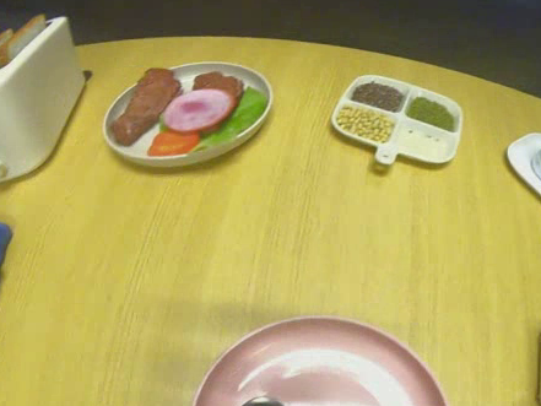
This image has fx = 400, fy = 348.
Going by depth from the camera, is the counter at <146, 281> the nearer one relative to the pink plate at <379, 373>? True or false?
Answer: false
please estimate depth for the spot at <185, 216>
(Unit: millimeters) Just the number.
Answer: 396
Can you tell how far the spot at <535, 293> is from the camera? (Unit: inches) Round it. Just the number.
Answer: 13
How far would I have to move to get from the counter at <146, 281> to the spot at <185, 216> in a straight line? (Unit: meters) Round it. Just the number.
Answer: 0.08
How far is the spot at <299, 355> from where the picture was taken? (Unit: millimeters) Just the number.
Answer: 289
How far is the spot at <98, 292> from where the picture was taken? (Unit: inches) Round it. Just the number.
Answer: 13
